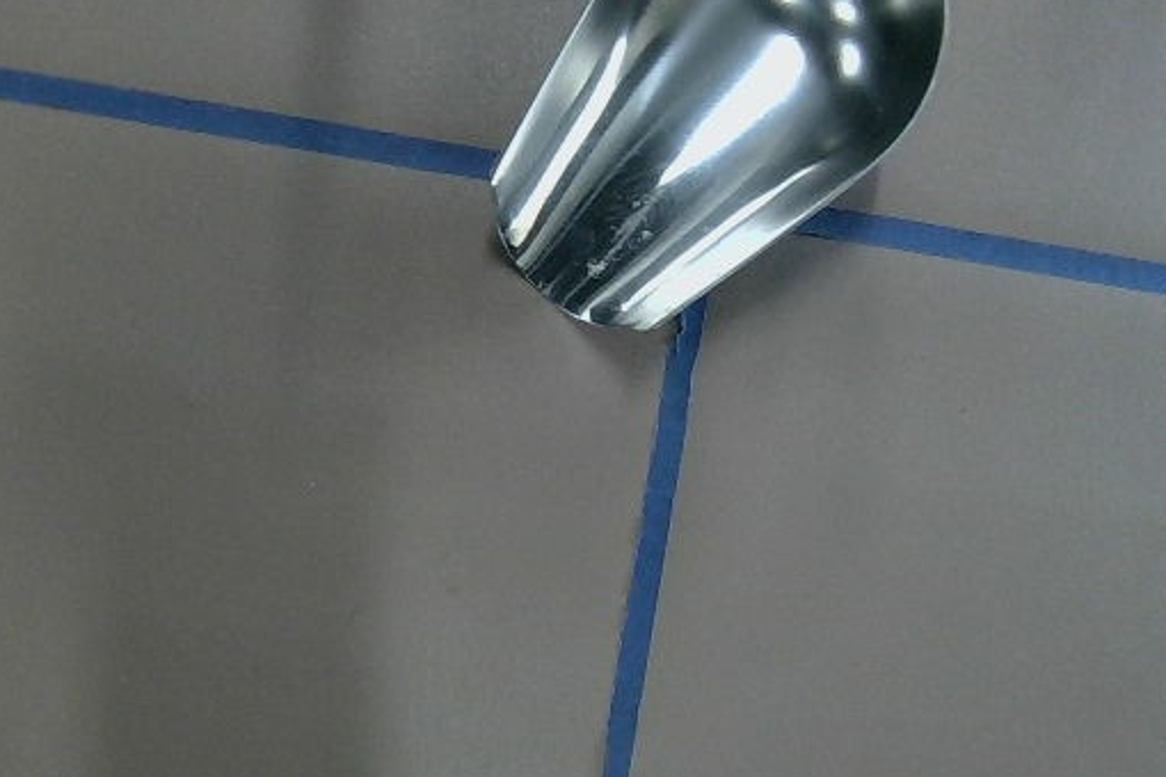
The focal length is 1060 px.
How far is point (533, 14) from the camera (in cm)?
33.8
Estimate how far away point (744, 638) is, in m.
0.35
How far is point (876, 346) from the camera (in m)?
0.35
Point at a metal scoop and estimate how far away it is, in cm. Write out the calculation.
Pixel: (755, 44)
Edge pixels: (583, 14), (857, 180)
Size in the image = sqrt((857 - 583)^2 + (180 - 14)^2) = 320 px
Real size: about 9.5 cm
Depth = focal length * real size / size in the image = 1060 * 9.5 / 320 = 31.5 cm
